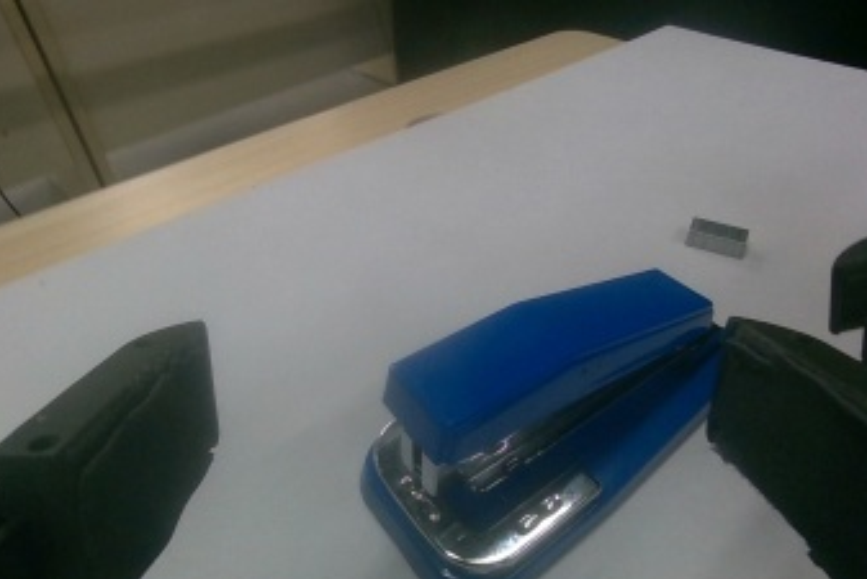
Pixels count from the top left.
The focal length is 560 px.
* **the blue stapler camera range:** 13.6cm
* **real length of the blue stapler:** 11.7cm
